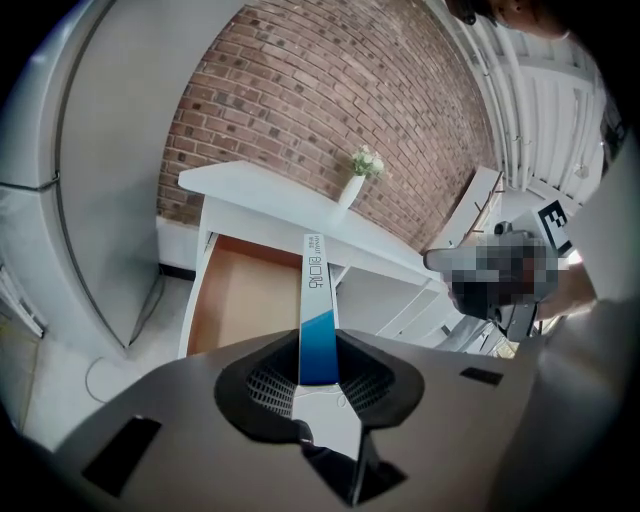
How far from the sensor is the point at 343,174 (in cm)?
75.2

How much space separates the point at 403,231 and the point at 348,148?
2.700 ft

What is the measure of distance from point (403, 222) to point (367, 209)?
1.324 feet

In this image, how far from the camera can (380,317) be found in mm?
766

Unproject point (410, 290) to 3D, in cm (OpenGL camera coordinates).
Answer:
(44.7, -15.9, -65.0)

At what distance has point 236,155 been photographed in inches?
21.52

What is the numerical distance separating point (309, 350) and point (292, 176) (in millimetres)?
756

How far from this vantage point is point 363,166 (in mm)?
631

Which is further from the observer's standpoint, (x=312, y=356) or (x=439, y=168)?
(x=439, y=168)

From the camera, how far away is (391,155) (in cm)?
75.0

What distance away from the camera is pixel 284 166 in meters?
0.644

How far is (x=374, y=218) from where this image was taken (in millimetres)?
992

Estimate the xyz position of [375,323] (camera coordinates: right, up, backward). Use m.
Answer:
(0.331, -0.375, -0.787)

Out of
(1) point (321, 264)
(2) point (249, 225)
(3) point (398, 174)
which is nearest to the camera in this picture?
(1) point (321, 264)

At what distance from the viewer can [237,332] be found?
28.5 centimetres

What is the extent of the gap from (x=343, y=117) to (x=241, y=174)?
25.58 inches

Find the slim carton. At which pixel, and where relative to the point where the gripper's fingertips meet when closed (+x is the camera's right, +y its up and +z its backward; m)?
[314, 299], offset (-0.010, 0.021, -0.004)

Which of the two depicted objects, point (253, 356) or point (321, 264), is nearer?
point (253, 356)

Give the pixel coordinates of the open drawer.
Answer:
(240,299)
